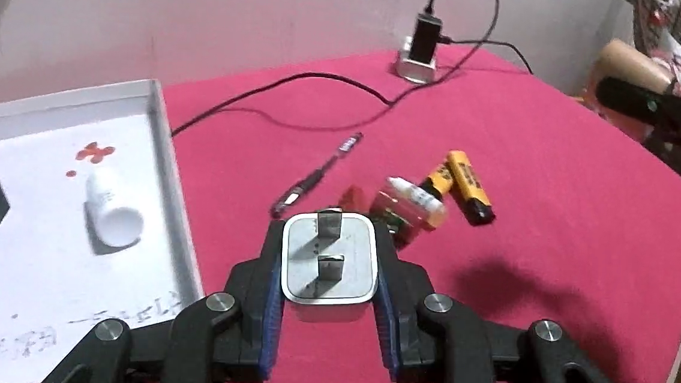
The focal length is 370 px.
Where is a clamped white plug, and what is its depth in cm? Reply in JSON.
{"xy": [329, 256], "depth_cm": 9.2}
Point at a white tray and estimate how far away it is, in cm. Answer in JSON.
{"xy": [25, 285], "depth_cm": 18.3}
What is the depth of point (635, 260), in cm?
27.6
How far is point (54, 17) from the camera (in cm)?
31.6
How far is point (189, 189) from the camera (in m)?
0.305
